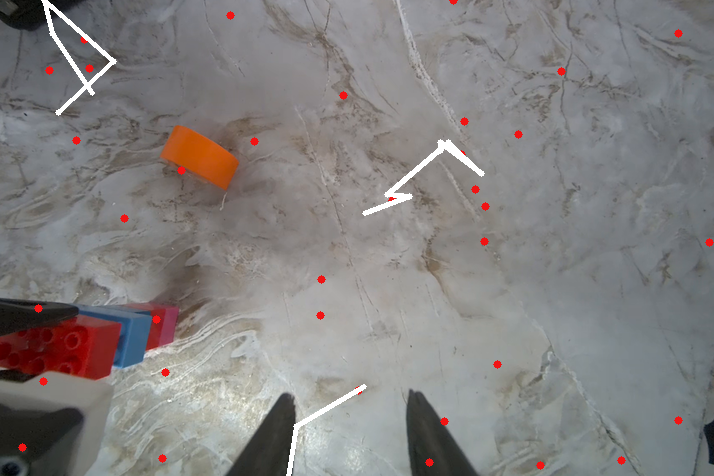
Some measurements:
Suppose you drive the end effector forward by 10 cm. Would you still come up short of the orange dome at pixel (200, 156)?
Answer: yes
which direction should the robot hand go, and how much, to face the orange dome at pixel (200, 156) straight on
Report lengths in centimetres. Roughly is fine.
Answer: Translate 14 cm to the left and 4 cm up.
